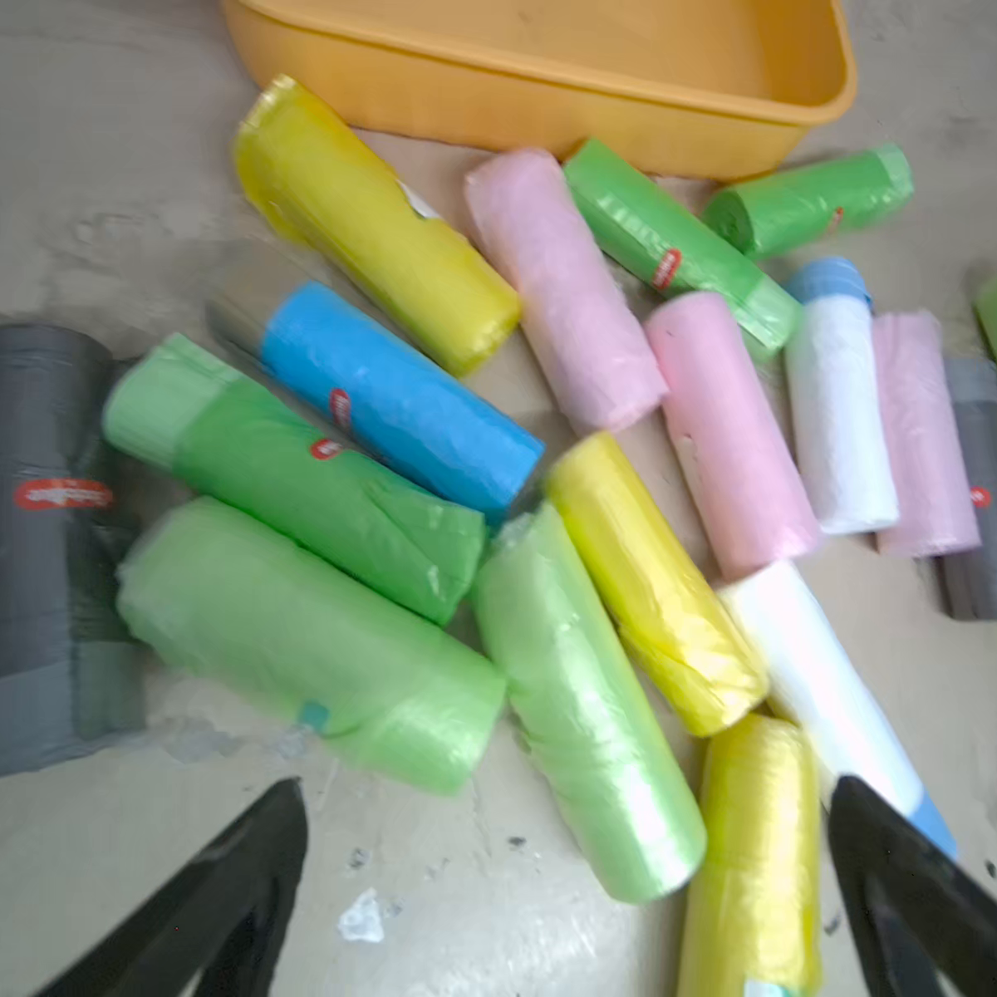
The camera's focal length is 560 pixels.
<question>If a scanner moves across this frame left to right, which of the light green roll near (576,691) or the yellow roll near (749,846) gets scanned earlier?</question>
<answer>the light green roll</answer>
<question>Which image half, left or right, should the arm drop a lid in so it is on the other side from the yellow roll near (749,846)?</question>
<answer>left</answer>
<question>If a banner gradually covered the image from the bottom up, which of the yellow roll near (749,846) or the light green roll near (576,691) would be hidden first?</question>
<answer>the yellow roll</answer>
<question>If the photo is revealed on screen with a downward wipe, which of the light green roll near (576,691) or the yellow roll near (749,846) shows up first?</question>
<answer>the light green roll</answer>
